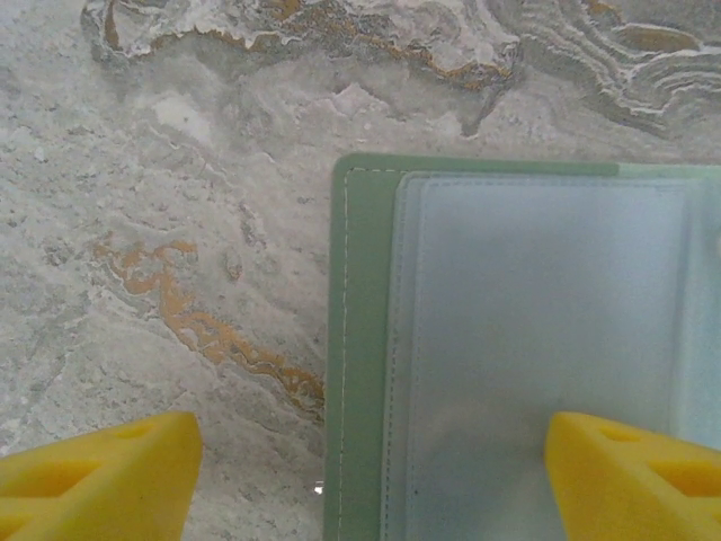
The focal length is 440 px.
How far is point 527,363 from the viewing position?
0.092m

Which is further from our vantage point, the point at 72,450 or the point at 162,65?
the point at 162,65

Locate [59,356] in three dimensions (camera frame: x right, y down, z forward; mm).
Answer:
(-80, 22, 114)

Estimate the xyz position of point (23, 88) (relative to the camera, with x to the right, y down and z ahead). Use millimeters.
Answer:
(-88, -47, 113)

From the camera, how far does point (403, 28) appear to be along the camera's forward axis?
0.099 meters

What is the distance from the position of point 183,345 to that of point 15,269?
2.00 inches

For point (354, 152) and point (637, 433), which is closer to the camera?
point (637, 433)

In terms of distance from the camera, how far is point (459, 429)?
0.313 feet

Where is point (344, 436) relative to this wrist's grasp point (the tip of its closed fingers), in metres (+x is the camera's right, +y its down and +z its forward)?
(-0.006, 0.004, 0.011)

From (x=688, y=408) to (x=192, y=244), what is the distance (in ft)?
0.382

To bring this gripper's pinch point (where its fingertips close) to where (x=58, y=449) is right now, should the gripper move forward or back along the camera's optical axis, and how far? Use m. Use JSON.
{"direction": "back", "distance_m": 0.020}

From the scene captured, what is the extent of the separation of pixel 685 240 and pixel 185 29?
122 millimetres

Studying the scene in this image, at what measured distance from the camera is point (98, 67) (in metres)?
0.110

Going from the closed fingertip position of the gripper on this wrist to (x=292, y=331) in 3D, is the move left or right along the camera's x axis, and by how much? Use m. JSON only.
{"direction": "left", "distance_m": 0.019}

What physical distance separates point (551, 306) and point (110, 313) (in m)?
0.105

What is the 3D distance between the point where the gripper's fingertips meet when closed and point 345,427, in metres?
0.012

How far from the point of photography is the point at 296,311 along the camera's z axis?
0.105m

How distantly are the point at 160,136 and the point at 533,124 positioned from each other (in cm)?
8.8

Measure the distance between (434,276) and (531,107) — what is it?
43mm

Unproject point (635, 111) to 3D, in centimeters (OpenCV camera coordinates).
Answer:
(5.8, -3.4, 9.3)

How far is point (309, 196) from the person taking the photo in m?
0.103

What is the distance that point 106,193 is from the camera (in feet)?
0.363

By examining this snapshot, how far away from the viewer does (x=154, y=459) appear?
75mm

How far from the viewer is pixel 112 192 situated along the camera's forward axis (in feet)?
0.362

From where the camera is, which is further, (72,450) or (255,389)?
(255,389)

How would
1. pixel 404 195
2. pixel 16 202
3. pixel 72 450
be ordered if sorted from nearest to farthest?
pixel 72 450 → pixel 404 195 → pixel 16 202

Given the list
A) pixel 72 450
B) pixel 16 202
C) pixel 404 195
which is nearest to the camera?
pixel 72 450
